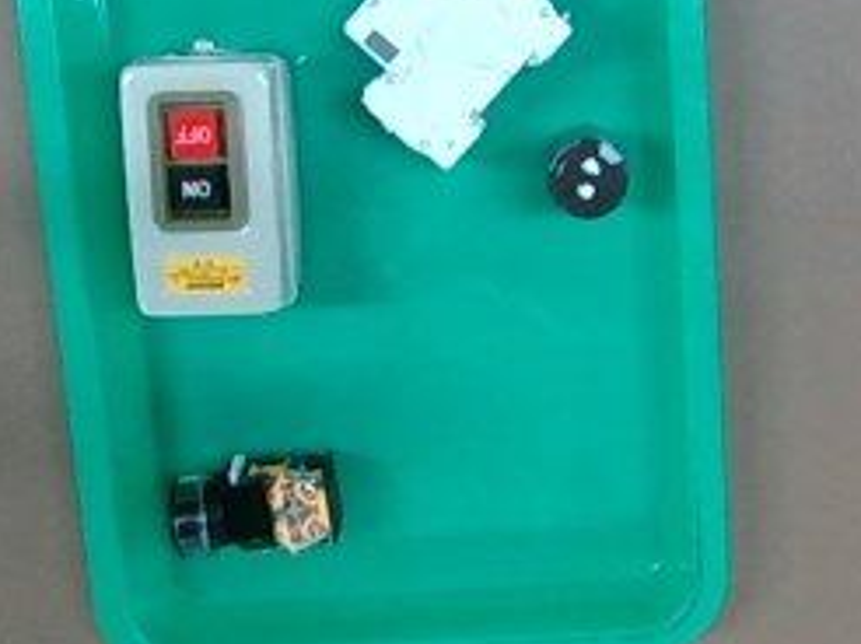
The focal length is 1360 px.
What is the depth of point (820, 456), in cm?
57.9
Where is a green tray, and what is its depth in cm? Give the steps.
Position in the image: (684, 407)
Endpoints: (52, 285), (716, 243)
Size in the image = sqrt((716 - 52)^2 + (285 - 243)^2) = 665 px
Actual size: about 26.1 cm
Depth = focal length * actual size / size in the image = 1360 * 26.1 / 665 = 53.4 cm
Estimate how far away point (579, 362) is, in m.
0.571
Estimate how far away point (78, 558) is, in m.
0.585
